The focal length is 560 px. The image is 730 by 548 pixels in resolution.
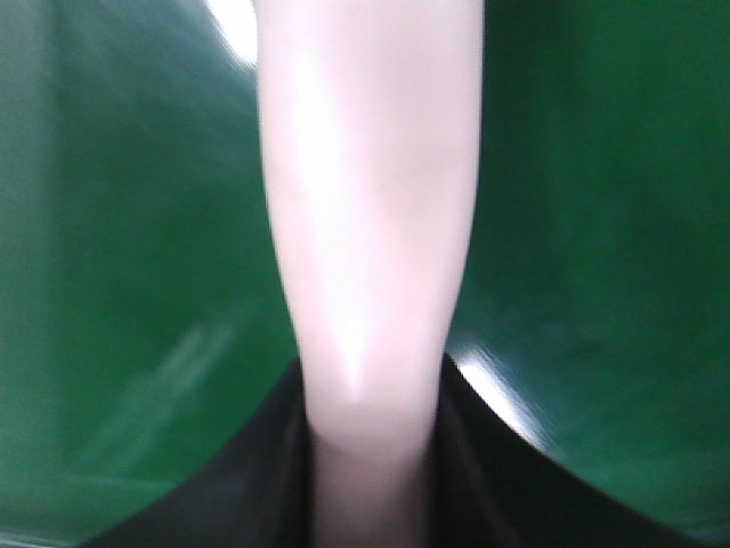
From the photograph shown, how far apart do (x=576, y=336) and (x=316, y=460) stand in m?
0.123

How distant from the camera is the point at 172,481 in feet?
0.780

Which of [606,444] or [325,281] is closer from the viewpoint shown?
[325,281]

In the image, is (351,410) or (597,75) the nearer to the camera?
(351,410)

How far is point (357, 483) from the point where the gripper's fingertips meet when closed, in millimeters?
22

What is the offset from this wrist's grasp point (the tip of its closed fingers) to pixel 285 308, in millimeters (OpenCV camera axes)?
(-29, -11, 82)

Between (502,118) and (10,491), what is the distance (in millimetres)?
255

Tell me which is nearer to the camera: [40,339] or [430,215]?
[430,215]

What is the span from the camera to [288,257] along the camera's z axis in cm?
10.0

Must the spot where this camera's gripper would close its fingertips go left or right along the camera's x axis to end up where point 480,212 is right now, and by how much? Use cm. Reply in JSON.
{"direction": "right", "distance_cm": 3.7}

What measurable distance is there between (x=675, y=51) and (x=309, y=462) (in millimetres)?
149

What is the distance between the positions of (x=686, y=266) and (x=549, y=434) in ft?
0.257

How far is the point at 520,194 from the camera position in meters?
0.180

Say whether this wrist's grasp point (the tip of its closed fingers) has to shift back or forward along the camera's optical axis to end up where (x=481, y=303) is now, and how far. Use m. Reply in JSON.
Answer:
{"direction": "forward", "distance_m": 0.075}

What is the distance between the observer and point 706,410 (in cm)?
20.4

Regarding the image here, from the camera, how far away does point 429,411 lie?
0.097 metres

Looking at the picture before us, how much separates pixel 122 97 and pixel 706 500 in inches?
10.09

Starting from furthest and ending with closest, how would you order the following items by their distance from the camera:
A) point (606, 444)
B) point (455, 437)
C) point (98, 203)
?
1. point (606, 444)
2. point (98, 203)
3. point (455, 437)

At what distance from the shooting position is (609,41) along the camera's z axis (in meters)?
0.162

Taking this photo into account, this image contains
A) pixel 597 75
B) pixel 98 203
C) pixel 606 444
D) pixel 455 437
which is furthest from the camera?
pixel 606 444

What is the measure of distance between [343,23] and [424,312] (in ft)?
0.162

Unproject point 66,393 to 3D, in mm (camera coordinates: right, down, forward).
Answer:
(-119, 54, 224)

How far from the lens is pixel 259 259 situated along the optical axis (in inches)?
7.70

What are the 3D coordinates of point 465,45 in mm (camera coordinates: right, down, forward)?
(16, -35, 93)

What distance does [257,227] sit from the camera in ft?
0.627

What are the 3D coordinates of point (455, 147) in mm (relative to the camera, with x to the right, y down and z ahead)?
(15, -18, 95)

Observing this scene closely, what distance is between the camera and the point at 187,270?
199 mm
